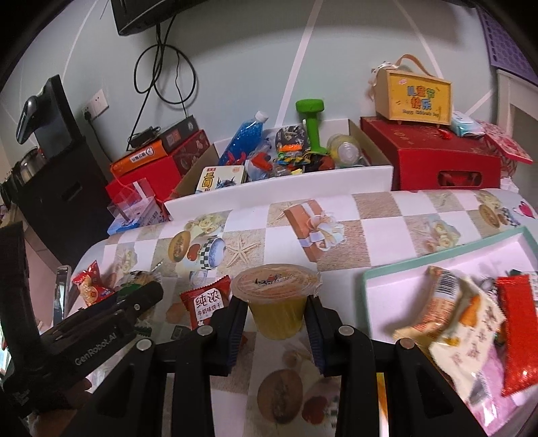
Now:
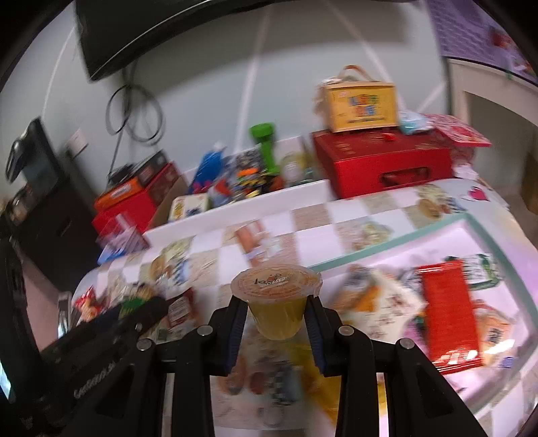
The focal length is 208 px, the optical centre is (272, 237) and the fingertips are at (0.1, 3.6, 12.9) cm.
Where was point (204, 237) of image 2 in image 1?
[241, 214]
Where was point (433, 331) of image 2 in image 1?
[511, 348]
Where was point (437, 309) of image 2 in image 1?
[515, 324]
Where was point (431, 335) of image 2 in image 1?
[511, 351]
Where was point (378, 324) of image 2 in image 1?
[478, 340]
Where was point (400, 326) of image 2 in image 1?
[489, 342]
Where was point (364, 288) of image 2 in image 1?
[462, 298]
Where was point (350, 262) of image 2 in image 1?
[429, 263]
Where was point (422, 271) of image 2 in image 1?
[500, 282]
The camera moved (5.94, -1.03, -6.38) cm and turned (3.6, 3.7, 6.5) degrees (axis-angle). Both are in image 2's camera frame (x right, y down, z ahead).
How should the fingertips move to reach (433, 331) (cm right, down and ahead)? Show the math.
Same point in image 1: (511, 348)
Lens distortion: too large to triangulate
Depth: about 12.6 cm
Right of the camera: about 14.2 cm
Down from the camera: about 8.3 cm
From the fingertips = (right, down, depth) - fingertips = (14.2, 8.3, 12.6) - (0.1, 3.6, 12.9) = (14.1, 4.7, -0.3) cm
If I closed now, would that point be between the fingertips? no
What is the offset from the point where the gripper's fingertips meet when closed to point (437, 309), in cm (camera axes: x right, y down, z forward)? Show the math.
Same point in image 1: (515, 324)
Lens distortion: too large to triangulate
Depth: about 13.7 cm
Right of the camera: about 15.2 cm
Down from the camera: about 6.6 cm
From the fingertips = (right, down, depth) - fingertips = (15.2, 6.6, 13.7) - (0.1, 3.6, 12.9) = (15.1, 3.0, 0.8) cm
If I closed now, would that point be between the fingertips? no
